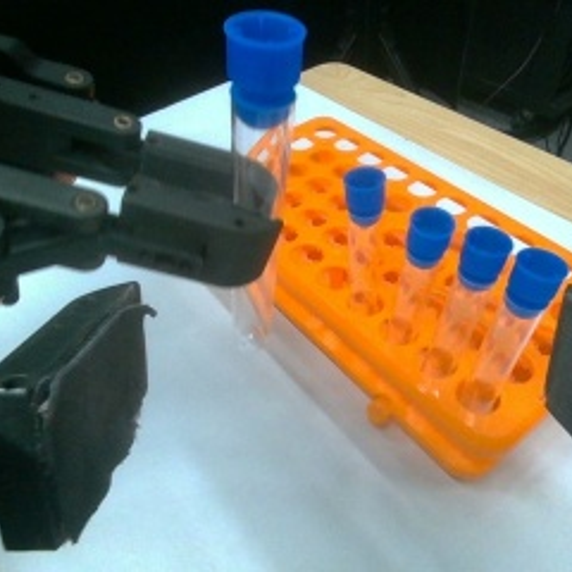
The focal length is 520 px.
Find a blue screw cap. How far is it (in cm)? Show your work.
Pixel: (265, 34)
Edge pixels: (227, 69), (301, 69)
Size in pixels = 301 − 227 = 74 px
True size ≈ 1.5 cm
Distance from the camera = focal length × true size / size in pixels = 520 × 1.5 / 74 = 10.5 cm
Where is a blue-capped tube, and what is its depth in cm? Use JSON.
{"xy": [539, 272], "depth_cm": 16.1}
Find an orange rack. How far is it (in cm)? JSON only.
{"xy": [332, 148], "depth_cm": 34.8}
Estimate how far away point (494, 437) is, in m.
0.200
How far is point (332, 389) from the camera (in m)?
0.275
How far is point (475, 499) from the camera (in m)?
0.231
